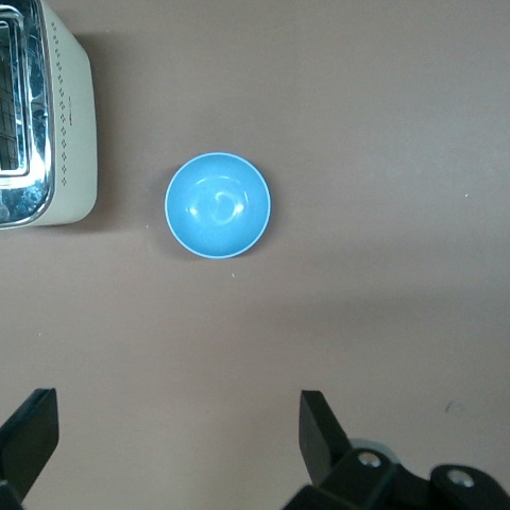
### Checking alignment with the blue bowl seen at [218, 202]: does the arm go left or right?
Right

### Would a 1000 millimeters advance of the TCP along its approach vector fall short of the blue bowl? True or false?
False

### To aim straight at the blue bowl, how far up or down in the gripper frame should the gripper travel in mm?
Up: 105 millimeters

